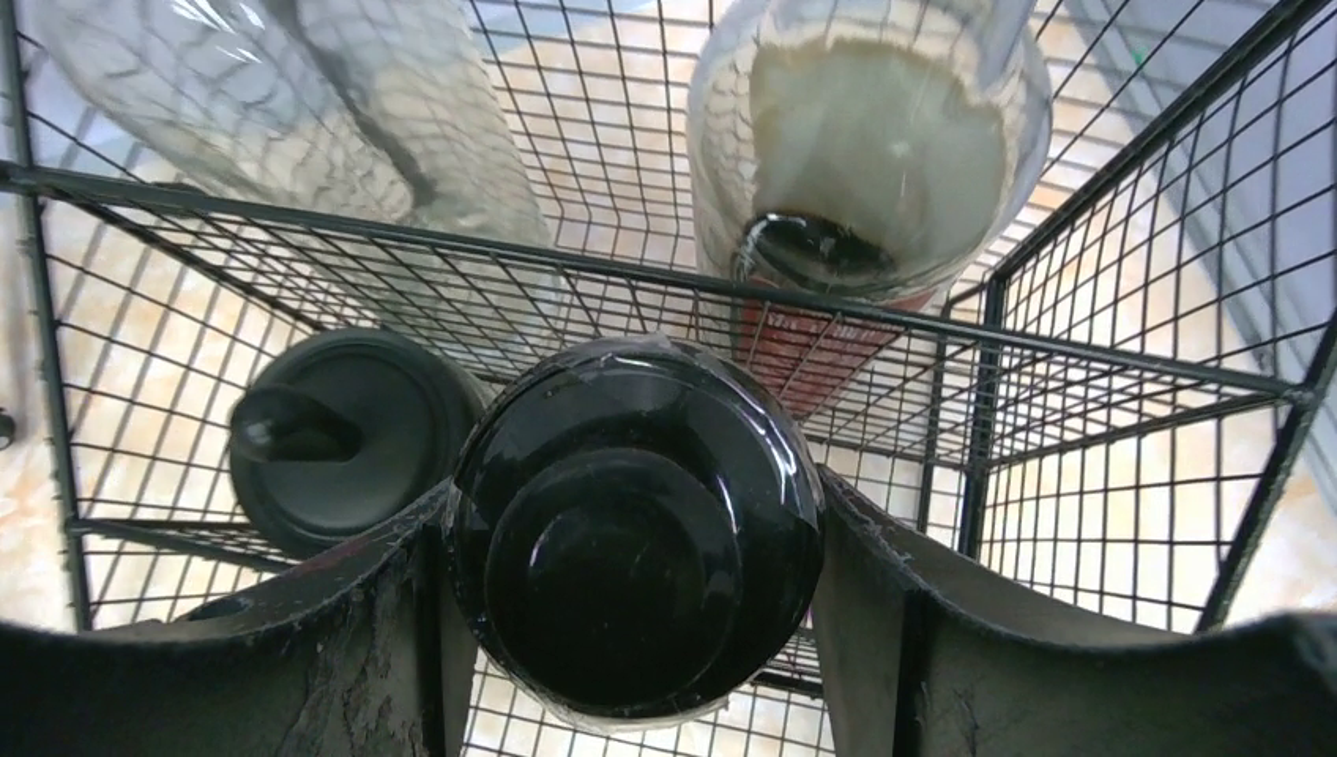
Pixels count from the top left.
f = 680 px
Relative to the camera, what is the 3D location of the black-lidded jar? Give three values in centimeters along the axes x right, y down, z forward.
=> (-0.5, 2.1, 9.4)
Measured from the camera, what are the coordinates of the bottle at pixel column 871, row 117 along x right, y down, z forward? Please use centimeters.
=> (3.3, -4.4, 11.1)
